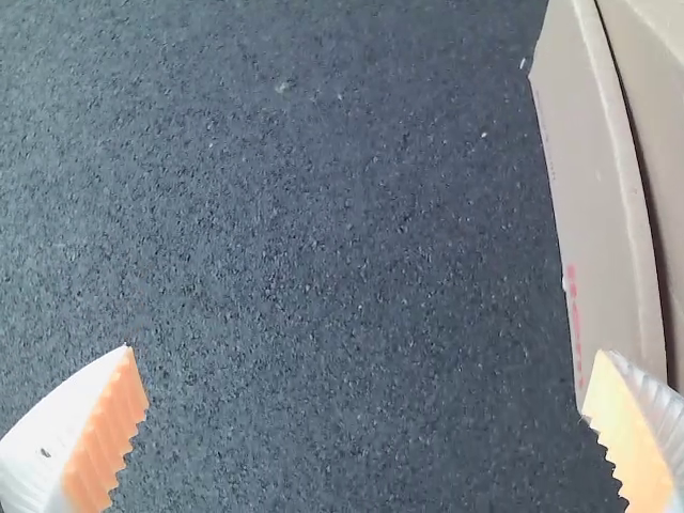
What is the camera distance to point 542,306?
0.203 m

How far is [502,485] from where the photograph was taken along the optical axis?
20.2cm

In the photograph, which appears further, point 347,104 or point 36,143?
point 36,143

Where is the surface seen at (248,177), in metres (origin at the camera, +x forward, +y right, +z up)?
(0.220, -0.046, 0.034)

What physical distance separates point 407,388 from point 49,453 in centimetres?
14.3

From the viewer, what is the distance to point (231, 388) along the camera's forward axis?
0.713 ft

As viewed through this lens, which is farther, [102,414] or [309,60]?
[309,60]

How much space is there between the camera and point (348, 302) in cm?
21.3

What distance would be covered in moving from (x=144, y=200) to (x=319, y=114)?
80 millimetres

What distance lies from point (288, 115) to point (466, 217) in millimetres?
78

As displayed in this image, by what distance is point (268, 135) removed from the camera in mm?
220

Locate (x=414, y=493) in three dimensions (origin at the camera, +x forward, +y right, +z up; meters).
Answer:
(0.206, 0.017, -0.085)

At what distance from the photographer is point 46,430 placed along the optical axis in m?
0.091

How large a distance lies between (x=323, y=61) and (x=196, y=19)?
0.213 feet

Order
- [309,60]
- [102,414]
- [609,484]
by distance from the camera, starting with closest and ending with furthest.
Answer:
[102,414] → [609,484] → [309,60]

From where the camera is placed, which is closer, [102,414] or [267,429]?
[102,414]

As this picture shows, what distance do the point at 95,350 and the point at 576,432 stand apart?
19.8cm

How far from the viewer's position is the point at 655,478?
87 millimetres

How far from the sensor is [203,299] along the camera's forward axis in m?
0.220

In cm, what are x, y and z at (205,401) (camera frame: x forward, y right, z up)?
(21.9, -6.4, -5.2)

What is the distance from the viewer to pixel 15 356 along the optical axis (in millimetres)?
234

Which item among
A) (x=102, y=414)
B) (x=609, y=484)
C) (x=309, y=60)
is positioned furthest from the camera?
(x=309, y=60)
